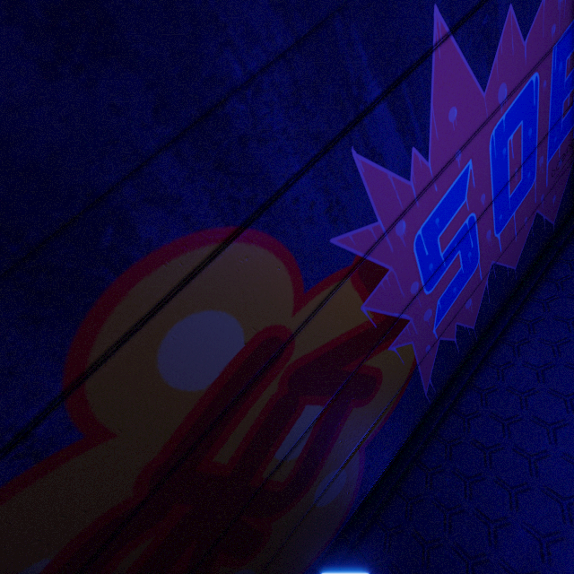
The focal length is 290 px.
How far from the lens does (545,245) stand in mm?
4434

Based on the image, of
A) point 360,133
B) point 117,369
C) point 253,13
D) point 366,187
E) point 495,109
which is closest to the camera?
point 253,13

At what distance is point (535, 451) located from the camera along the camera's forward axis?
3088mm

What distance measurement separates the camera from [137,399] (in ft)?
5.35

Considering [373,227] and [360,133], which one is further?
[373,227]

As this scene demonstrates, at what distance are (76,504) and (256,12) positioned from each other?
2683 millimetres

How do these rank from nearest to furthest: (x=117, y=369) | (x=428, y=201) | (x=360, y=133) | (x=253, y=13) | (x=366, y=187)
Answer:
(x=253, y=13), (x=117, y=369), (x=360, y=133), (x=366, y=187), (x=428, y=201)

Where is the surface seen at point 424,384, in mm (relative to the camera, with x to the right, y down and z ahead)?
(1683, 1189, 3508)

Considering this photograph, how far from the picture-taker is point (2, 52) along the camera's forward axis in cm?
93

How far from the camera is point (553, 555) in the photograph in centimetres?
258

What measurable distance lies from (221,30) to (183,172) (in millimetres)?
618

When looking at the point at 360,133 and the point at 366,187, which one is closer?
the point at 360,133

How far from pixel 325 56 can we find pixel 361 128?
1.59 ft

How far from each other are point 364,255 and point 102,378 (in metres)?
1.93

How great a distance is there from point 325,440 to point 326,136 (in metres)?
2.57

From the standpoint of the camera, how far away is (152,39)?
3.67 feet

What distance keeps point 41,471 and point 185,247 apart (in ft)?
4.44

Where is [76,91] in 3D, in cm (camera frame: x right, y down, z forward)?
(-76, -71, 104)

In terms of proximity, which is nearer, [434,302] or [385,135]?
[385,135]

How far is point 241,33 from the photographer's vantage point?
4.19ft

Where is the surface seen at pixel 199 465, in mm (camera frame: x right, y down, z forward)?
(-608, 1244, 1996)

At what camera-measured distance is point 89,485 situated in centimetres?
162

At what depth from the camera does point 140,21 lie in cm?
108
